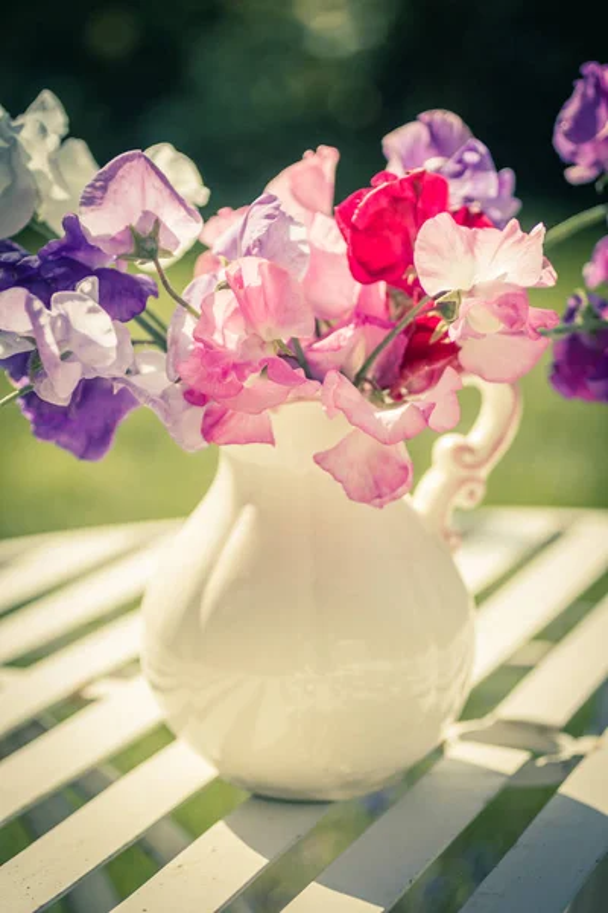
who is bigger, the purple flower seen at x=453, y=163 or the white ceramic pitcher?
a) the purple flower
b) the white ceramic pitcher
b)
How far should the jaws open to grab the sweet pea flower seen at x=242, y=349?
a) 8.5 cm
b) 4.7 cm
b)
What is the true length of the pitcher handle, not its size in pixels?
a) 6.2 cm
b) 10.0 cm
a)
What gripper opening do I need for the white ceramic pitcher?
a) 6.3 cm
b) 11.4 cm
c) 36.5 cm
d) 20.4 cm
b)
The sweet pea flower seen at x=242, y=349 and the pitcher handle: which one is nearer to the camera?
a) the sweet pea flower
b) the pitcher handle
a)
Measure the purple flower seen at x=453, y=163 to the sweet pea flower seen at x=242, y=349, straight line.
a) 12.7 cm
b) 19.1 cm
a)
